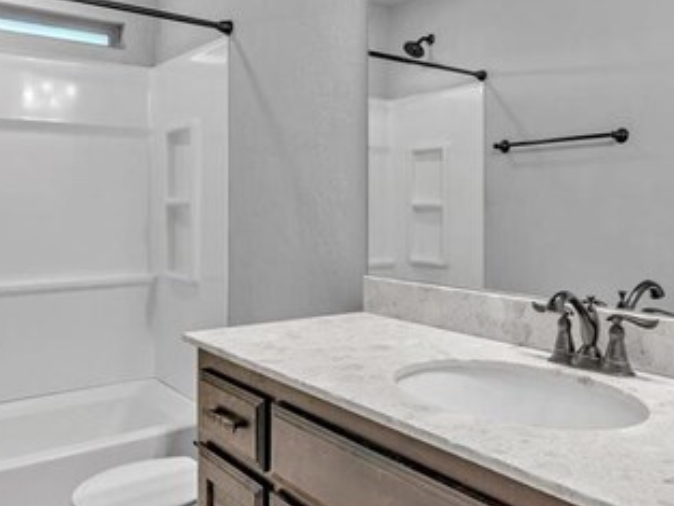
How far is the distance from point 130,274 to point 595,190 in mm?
2413

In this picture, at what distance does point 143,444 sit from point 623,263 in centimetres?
191

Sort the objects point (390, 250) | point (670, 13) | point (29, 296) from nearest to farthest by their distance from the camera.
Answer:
1. point (670, 13)
2. point (390, 250)
3. point (29, 296)

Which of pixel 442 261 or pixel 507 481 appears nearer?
pixel 507 481

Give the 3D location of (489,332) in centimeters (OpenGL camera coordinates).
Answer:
(37, -19, -153)

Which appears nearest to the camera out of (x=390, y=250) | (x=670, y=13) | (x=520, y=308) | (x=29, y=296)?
(x=670, y=13)

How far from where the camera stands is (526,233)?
58.7 inches

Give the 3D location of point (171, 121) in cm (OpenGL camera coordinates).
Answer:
(-78, 62, -294)

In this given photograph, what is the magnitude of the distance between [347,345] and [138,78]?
88.2 inches

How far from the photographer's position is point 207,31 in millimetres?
2642

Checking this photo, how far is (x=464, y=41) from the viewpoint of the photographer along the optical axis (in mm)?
1599

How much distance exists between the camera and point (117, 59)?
3.11 m

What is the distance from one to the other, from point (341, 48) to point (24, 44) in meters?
1.79

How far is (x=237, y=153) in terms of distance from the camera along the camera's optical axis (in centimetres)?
241

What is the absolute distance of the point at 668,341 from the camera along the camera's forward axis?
119cm

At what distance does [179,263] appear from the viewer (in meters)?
2.95

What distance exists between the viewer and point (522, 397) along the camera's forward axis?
1277 millimetres

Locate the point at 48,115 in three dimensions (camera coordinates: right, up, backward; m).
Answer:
(-1.33, 0.64, -2.86)

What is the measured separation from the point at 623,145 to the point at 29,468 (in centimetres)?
213

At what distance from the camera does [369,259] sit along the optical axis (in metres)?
1.88

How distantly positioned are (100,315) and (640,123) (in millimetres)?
2587

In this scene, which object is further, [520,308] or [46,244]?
[46,244]
